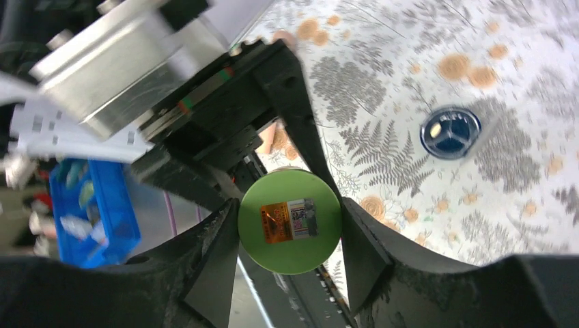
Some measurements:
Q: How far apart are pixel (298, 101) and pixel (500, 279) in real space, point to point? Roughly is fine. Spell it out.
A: thirteen centimetres
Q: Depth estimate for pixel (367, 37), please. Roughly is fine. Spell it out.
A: fifty centimetres
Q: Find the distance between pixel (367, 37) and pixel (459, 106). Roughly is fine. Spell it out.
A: twenty centimetres
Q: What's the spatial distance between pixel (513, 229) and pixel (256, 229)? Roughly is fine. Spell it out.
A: thirty-six centimetres
